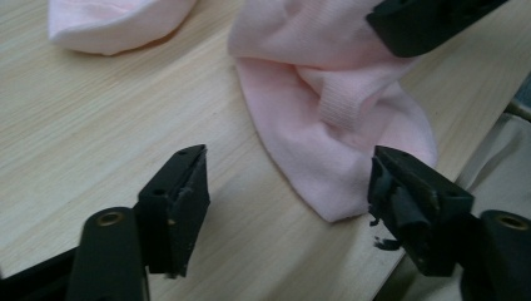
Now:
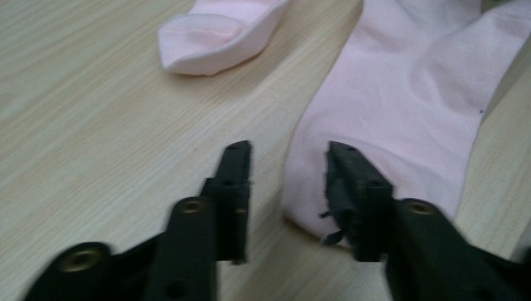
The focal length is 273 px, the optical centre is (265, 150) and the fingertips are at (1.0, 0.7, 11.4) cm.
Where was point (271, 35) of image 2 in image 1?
[183, 19]
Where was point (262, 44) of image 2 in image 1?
[169, 26]
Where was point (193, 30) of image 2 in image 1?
[91, 3]
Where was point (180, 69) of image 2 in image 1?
[68, 43]
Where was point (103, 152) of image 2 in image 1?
out of view
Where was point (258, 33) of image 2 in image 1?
[160, 11]
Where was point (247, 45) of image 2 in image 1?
[146, 23]
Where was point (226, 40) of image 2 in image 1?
[122, 15]
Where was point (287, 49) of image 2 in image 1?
[202, 35]
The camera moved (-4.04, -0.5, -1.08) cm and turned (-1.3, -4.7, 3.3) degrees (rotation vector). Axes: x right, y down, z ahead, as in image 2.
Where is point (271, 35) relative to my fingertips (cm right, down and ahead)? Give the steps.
Match in image 1: (183, 19)
Lens distortion: small
Corrected for the turn = (183, 19) rotated by (1.3, 4.7, -3.3) degrees = (199, 19)
Shift in x = 199 - 271 = -72 px
Pixels from centre = 199 - 265 = -66 px
Depth = (focal length × move right - pixels from centre × move ahead) / shift = (273 × (-4.04) - (-66) × (-1.08)) / (-72) = (-1102.92 - 71.28) / (-72) = -1174.2 / (-72) = 16.3 cm
Right of the camera = (x - centre x) × depth / focal length = (271 - 265) × 16.3 / 273 = 0.4 cm
Down from the camera = (y - centre y) × depth / focal length = (35 - 150) × 16.3 / 273 = -6.9 cm
From the fingertips = (right, down, depth) - fingertips = (0.4, -6.9, 16.3) - (1.0, 0.7, 11.4) = (-0.6, -7.6, 4.9) cm
Would the fingertips close on that exact spot? no
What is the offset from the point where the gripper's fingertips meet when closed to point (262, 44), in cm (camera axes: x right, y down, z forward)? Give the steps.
Match in image 1: (169, 26)
Lens distortion: small
Corrected for the turn = (169, 26) rotated by (1.3, 4.7, -3.3) degrees = (186, 27)
Shift in x = 186 - 262 = -76 px
Pixels from centre = 186 - 265 = -79 px
Depth = (focal length × move right - pixels from centre × move ahead) / shift = (273 × (-4.04) - (-79) × (-1.08)) / (-76) = (-1102.92 - 85.32) / (-76) = -1188.24 / (-76) = 15.6 cm
Right of the camera = (x - centre x) × depth / focal length = (262 - 265) × 15.6 / 273 = -0.2 cm
Down from the camera = (y - centre y) × depth / focal length = (44 - 150) × 15.6 / 273 = -6.1 cm
From the fingertips = (right, down, depth) - fingertips = (-0.2, -6.1, 15.6) - (1.0, 0.7, 11.4) = (-1.2, -6.8, 4.2) cm
Would the fingertips close on that exact spot? no
